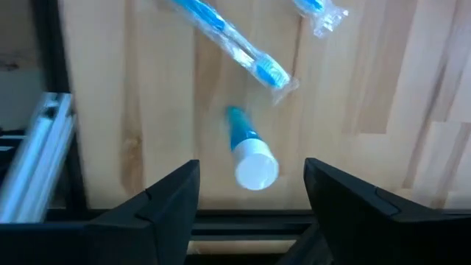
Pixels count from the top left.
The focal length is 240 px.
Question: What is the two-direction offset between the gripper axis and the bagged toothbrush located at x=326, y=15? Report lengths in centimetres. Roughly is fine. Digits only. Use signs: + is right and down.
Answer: (6, -7)

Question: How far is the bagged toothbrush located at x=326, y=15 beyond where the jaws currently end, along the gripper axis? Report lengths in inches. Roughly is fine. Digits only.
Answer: 4

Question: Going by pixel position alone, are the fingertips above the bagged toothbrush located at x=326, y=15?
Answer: no

